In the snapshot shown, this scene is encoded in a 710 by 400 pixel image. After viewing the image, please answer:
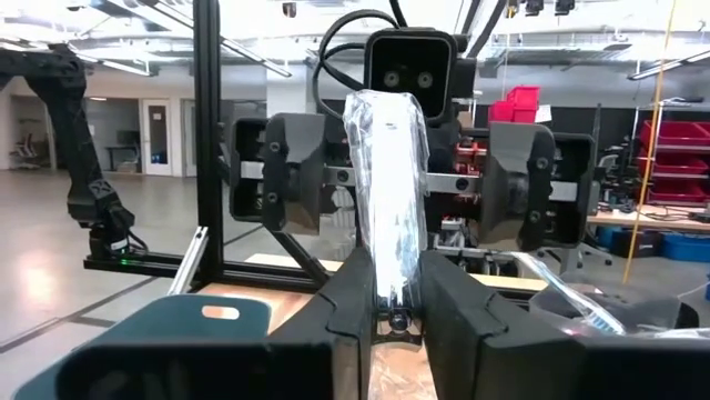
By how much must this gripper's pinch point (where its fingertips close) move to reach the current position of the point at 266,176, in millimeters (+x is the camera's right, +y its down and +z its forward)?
(-54, -31, 64)

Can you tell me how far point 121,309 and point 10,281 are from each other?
3.442 ft

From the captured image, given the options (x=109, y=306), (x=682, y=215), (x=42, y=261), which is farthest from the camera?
(x=42, y=261)

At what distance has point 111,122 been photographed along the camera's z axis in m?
4.775

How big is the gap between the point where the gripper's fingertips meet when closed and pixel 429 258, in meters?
0.018

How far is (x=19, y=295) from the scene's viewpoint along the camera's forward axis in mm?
2380

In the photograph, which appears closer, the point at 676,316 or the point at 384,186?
the point at 384,186

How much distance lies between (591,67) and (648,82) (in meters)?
0.640

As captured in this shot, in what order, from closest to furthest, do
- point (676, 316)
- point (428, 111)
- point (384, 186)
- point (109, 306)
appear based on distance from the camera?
point (384, 186) → point (428, 111) → point (676, 316) → point (109, 306)

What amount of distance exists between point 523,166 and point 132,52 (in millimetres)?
5738

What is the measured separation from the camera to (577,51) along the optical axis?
4.248m

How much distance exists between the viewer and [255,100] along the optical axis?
15.899 feet

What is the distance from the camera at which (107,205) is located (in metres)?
0.685

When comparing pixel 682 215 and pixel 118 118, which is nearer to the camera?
pixel 682 215

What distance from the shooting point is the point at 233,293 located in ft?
2.057

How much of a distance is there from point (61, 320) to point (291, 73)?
12.386 ft

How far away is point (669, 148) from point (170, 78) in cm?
587.6

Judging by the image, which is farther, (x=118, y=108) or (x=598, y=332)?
(x=118, y=108)

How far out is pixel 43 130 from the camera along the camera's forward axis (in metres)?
4.771

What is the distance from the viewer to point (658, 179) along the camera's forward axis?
11.691 feet

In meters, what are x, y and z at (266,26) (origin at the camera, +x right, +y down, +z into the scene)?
(-1.080, -2.106, 4.281)

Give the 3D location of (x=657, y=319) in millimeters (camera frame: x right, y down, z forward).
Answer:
(400, 156, 472)

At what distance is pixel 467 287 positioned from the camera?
0.076 m

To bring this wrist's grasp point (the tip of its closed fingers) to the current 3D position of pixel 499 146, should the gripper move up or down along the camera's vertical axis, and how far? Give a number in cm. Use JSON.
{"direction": "up", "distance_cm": 4.3}

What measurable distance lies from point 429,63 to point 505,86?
193.67 inches

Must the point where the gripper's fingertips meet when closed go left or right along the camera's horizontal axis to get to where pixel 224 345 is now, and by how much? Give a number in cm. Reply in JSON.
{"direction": "left", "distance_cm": 2.3}

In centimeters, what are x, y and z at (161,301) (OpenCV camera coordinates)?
(-23.3, 11.9, 42.4)
